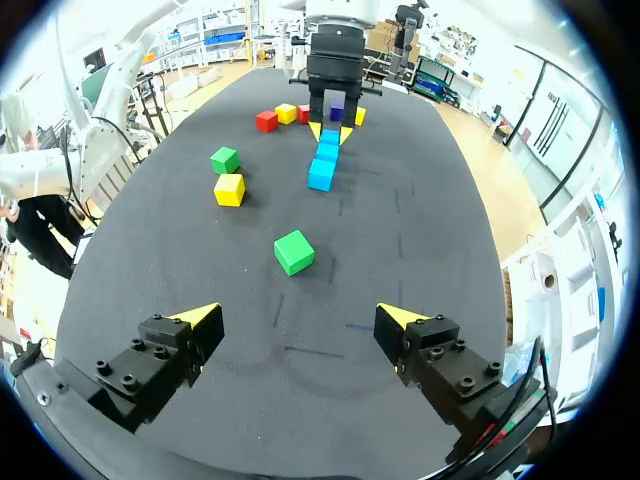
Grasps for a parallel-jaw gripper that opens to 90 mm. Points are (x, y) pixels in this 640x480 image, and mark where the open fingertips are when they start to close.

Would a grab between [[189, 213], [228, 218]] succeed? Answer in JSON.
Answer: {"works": false, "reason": "misses"}

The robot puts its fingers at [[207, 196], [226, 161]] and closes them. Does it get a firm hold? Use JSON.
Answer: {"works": false, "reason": "misses"}

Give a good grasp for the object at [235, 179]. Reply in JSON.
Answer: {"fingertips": [[204, 203], [257, 184]]}

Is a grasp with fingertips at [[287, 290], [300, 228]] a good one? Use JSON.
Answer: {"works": true}

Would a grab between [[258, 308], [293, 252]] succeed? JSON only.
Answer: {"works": false, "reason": "finger_hits_object"}

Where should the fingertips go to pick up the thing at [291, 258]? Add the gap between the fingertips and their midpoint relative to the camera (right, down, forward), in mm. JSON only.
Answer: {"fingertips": [[272, 269], [313, 245]], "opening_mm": 53, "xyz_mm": [-13, 26, 225]}

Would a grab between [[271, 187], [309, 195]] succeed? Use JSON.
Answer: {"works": false, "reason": "misses"}

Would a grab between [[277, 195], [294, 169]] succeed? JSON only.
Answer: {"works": false, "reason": "misses"}

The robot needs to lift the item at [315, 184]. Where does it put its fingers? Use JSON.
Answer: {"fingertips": [[302, 175], [338, 184]]}

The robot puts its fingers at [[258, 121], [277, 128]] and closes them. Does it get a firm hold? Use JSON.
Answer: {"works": true}

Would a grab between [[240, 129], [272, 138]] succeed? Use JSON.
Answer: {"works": false, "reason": "misses"}

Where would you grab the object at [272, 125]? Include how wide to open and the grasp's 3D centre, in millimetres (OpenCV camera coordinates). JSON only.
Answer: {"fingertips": [[245, 125], [289, 125]], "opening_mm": 84, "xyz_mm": [-73, -205, 360]}

